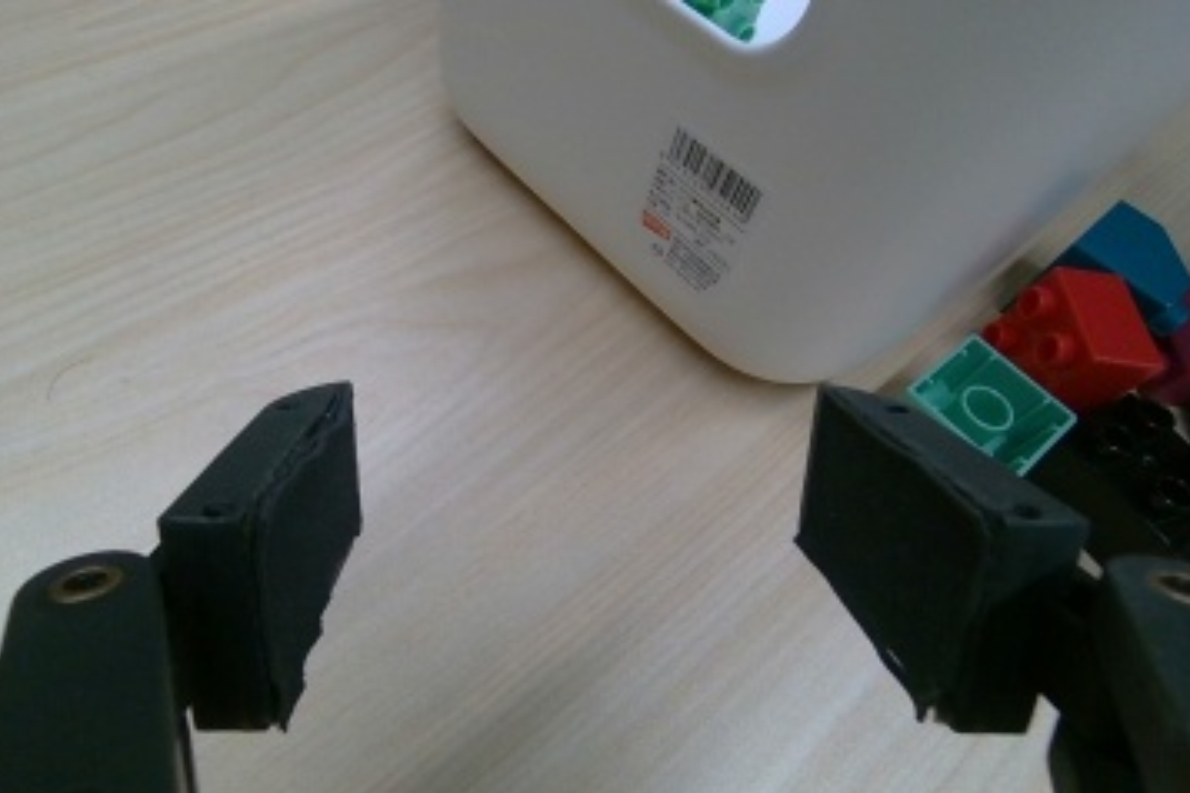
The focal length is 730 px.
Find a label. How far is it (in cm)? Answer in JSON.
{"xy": [701, 198], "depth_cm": 16.1}
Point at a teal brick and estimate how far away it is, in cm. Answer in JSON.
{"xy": [971, 391], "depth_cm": 18.1}
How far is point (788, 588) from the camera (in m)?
0.171
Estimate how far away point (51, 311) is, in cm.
19.0
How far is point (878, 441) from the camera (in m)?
0.086
